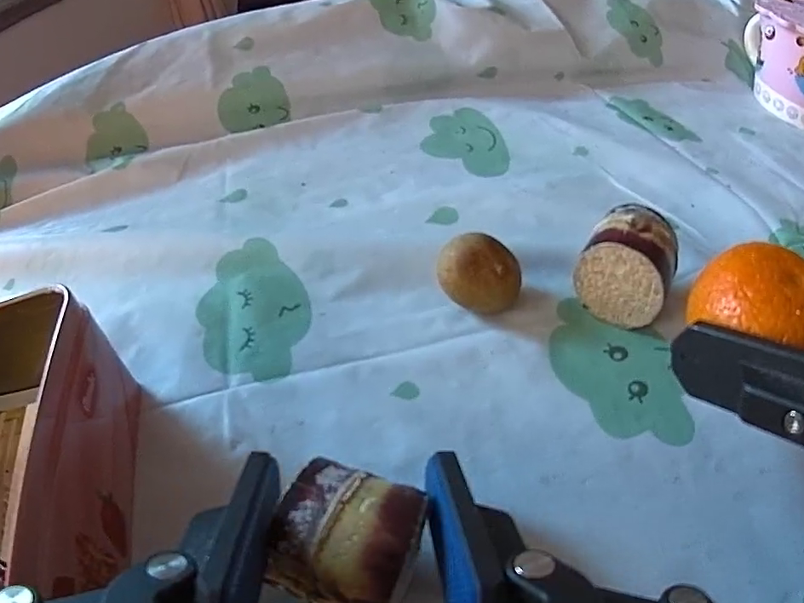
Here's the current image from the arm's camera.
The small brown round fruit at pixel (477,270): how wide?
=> 0.03 metres
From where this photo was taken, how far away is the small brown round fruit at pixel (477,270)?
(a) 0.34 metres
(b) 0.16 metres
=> b
